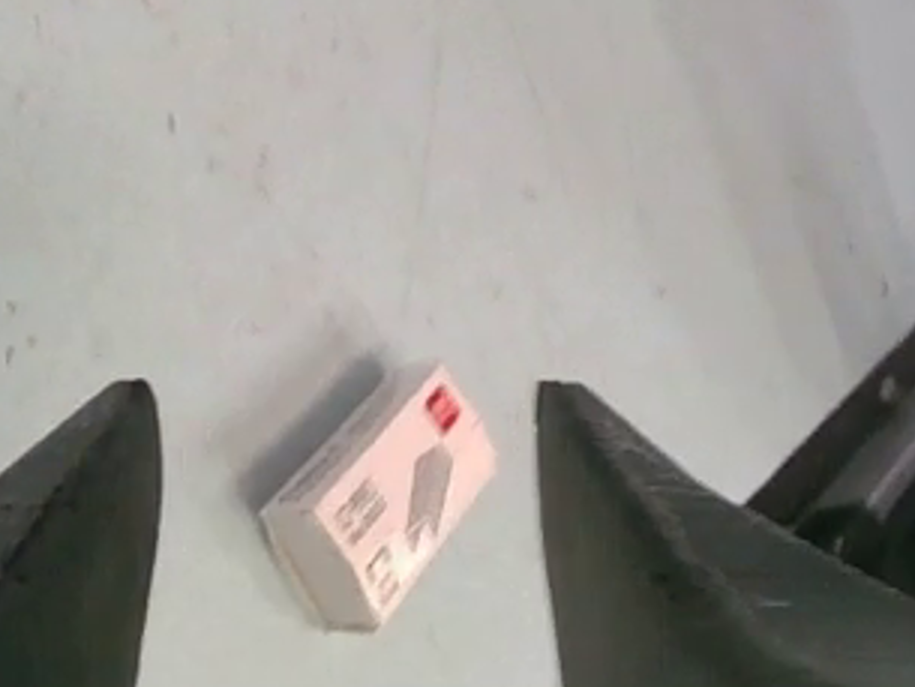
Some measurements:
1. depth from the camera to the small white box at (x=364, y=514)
The depth is 25.8 cm.
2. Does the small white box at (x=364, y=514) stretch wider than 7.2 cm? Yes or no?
no
